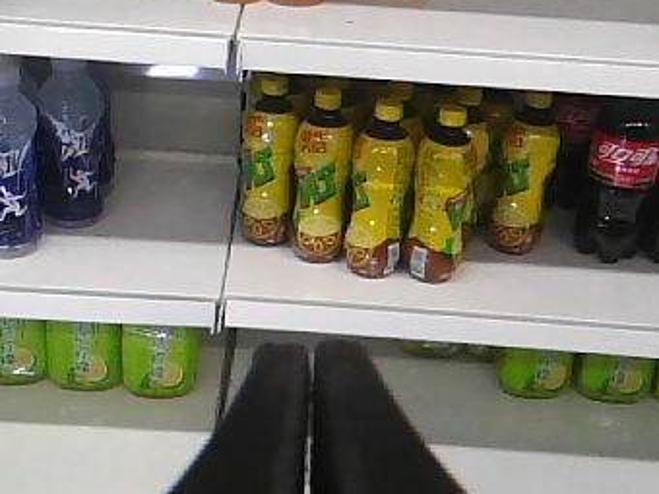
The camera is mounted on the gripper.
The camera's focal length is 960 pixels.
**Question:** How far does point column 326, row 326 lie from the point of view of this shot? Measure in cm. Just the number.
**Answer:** 106.1

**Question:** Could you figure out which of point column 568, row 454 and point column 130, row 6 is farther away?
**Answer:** point column 568, row 454

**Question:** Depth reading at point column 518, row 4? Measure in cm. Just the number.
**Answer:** 106.8

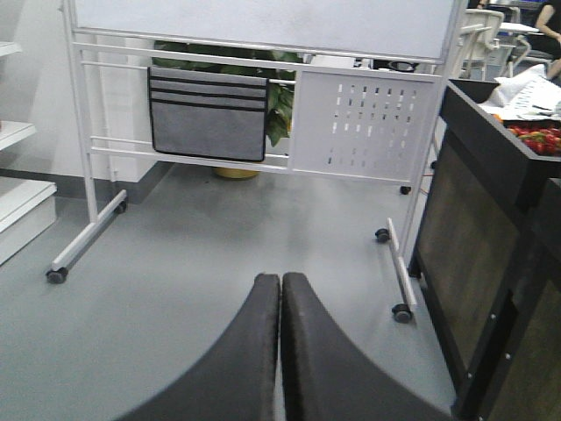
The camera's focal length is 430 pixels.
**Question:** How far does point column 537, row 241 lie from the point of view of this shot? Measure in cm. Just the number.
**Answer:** 83.1

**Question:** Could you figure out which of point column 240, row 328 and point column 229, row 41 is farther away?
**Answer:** point column 229, row 41

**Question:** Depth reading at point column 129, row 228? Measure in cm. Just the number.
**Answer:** 191.8

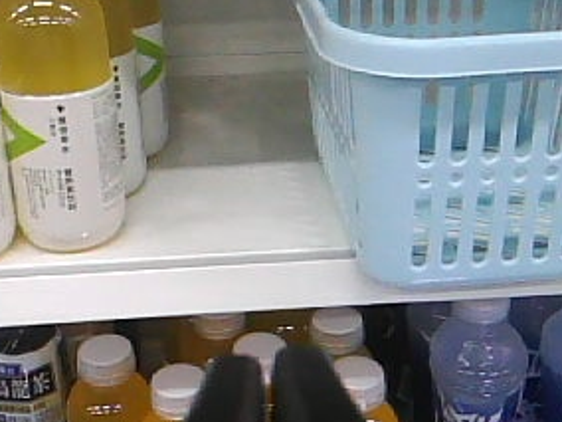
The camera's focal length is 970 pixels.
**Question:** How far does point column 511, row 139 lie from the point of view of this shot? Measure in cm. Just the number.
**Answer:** 49.3

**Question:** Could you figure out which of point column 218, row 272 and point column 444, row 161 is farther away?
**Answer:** point column 218, row 272

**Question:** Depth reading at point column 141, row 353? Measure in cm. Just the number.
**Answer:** 76.1

